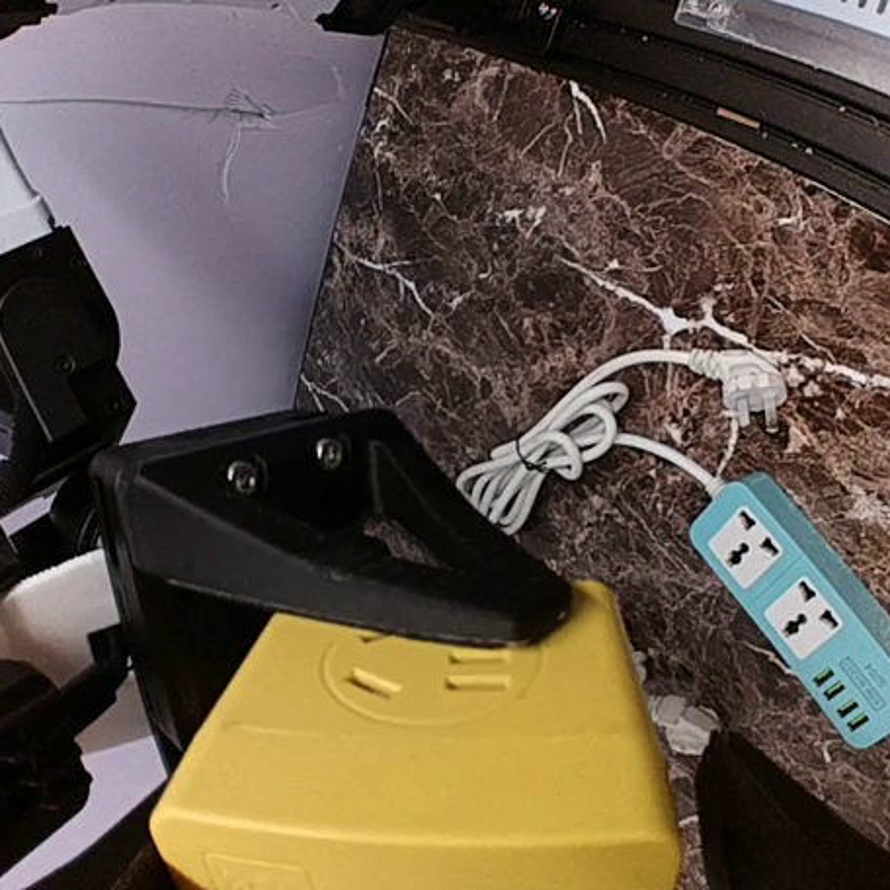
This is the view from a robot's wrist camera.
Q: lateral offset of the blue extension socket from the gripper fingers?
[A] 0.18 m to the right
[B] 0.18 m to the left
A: [A] 0.18 m to the right
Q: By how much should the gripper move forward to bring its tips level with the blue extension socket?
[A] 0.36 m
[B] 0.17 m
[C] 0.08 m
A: [B] 0.17 m
